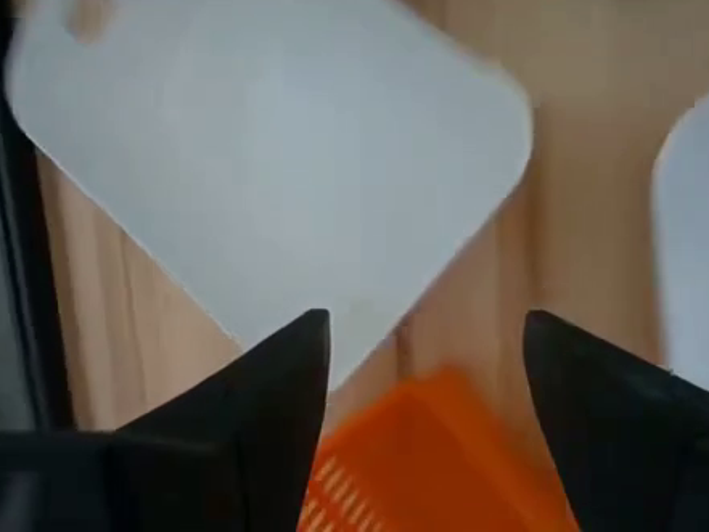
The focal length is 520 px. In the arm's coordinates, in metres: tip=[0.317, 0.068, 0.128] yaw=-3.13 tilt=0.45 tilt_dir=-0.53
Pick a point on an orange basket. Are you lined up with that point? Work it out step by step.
Orange basket: pixel (415, 441)
Where the gripper would land: (528, 255)
Gap right in the image ≈ -0.050 m
Gap up in the image ≈ -0.095 m
Image right, in the arm's axes = (cos(yaw), sin(yaw)) = (cos(-3.13), sin(-3.13)) = (-1.000, -0.012)
Image up, in the arm's axes = (-sin(yaw), cos(yaw)) = (0.012, -1.000)
Move = gap right * image right + gap up * image up = -0.050 * (-1.000, -0.012) + (-0.095) * (0.012, -1.000) = (0.049, 0.096) m
Goal = tip + move = (0.317, 0.068) + (0.049, 0.096) = (0.366, 0.164) m
Length of the move = sqrt(0.049^2 + 0.096^2) = 0.108 m
Lined up (within 0.02 m)? 0.108 >= 0.02, so no
